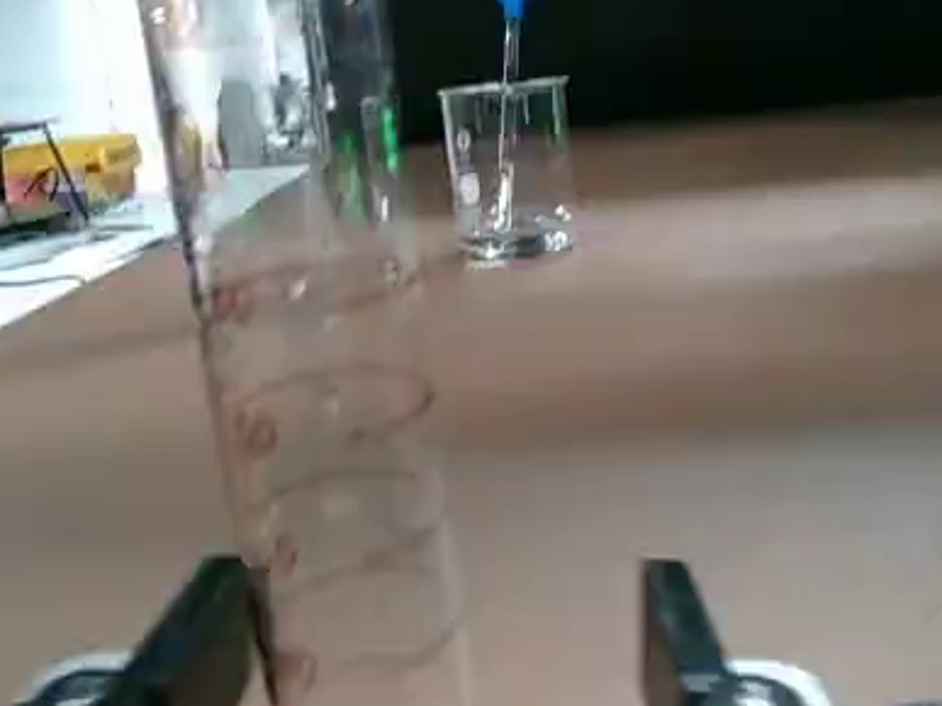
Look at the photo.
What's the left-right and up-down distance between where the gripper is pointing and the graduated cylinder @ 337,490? Left by 0.013 m, then up by 0.026 m
